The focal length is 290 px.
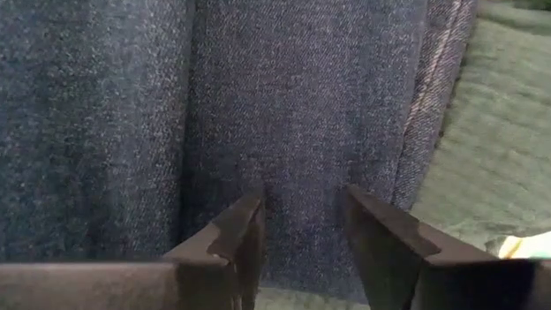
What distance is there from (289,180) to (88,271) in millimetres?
81

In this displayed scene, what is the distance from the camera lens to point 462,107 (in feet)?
0.366

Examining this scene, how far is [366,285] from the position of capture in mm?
87

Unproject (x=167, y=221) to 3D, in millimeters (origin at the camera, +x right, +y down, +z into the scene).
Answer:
(-38, 23, 99)

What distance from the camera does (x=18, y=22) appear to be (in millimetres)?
87

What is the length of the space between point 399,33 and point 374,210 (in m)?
0.062

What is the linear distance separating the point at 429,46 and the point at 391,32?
0.64 inches

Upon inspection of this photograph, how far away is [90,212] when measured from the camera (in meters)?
0.099

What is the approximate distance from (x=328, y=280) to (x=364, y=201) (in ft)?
0.146

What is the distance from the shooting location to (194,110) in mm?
105

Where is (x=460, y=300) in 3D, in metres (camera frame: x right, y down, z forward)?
(0.032, 0.026, 0.049)

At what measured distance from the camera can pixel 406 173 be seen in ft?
0.360

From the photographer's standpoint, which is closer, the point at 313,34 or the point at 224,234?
the point at 224,234

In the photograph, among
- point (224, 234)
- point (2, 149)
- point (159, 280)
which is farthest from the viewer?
point (2, 149)

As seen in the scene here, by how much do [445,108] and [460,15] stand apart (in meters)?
0.033

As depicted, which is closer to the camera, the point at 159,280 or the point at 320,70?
the point at 159,280

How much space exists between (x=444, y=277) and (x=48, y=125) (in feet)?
0.388

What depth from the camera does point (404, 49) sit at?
100 millimetres

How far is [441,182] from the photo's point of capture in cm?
11.4

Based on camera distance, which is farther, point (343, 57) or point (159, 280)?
point (343, 57)

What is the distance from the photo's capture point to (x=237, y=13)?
0.100 m

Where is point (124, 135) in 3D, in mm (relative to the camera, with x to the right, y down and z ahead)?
(-50, -6, 94)

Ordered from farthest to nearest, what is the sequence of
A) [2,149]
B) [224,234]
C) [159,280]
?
[2,149] > [224,234] > [159,280]
